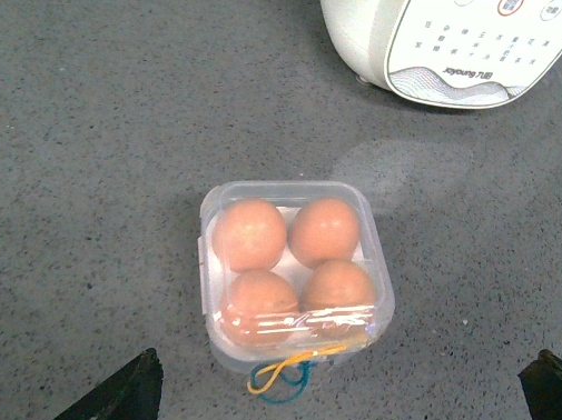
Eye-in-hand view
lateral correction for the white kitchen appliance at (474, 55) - Right.
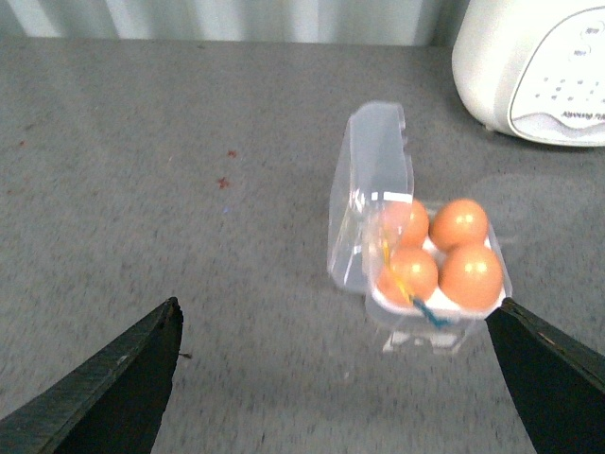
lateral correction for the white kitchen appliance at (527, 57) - Right.
